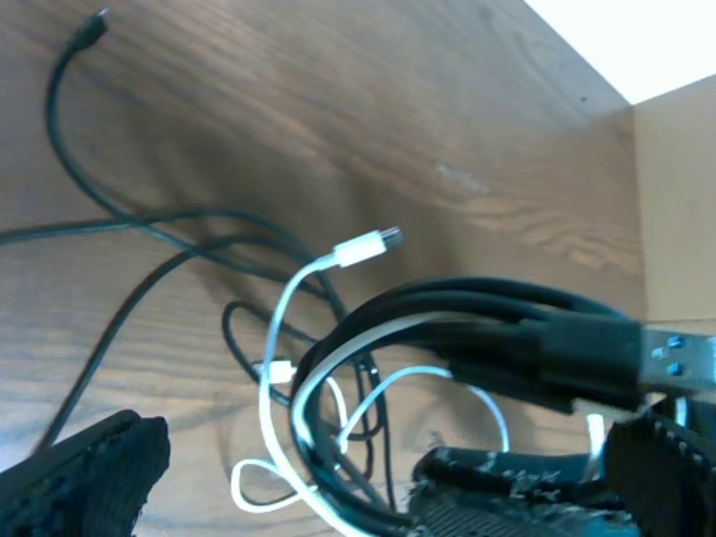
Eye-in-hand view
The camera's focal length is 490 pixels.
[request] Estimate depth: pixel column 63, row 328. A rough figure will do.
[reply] Seen from the camera, pixel column 63, row 328 lies at a depth of 27 cm.
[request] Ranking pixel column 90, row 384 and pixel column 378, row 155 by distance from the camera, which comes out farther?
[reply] From the camera's viewpoint, the farther of pixel column 90, row 384 and pixel column 378, row 155 is pixel column 378, row 155.
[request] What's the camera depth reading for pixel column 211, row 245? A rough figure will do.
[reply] The picture puts pixel column 211, row 245 at a depth of 32 cm.
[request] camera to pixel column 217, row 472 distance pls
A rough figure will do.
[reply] Looking through the camera, pixel column 217, row 472 is about 31 cm away.
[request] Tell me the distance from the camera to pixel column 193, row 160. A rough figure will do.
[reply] The distance between the lens and pixel column 193, row 160 is 32 cm.
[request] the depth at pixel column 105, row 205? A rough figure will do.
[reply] The estimated depth of pixel column 105, row 205 from the camera is 29 cm.
